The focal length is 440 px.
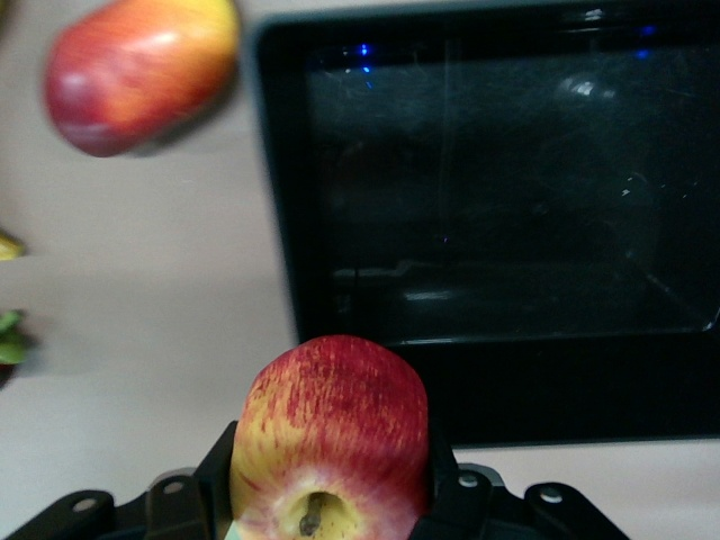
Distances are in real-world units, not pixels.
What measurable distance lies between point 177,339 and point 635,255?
360 millimetres

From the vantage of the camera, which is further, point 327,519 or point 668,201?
point 668,201

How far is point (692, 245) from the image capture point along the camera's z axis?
1.020 feet

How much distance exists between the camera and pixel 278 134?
199 millimetres

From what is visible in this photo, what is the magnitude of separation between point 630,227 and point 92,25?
34.6cm

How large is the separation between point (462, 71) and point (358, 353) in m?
0.197

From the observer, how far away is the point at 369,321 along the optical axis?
343mm

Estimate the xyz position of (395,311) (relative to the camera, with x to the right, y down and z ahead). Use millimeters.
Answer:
(25, 28, 339)

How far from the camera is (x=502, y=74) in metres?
0.262

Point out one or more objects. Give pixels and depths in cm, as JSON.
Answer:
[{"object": "apple", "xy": [332, 434], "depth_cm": 11.9}]

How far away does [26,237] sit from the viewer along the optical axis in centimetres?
31.8

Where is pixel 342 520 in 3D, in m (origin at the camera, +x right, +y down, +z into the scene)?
(-0.006, 0.068, 0.120)

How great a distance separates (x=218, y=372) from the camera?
37.5cm

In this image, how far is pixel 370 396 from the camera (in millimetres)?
130

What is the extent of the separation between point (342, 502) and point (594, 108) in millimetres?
269

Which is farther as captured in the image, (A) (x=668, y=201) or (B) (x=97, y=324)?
(B) (x=97, y=324)

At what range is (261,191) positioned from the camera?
0.300 meters

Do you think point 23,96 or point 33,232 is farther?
point 33,232
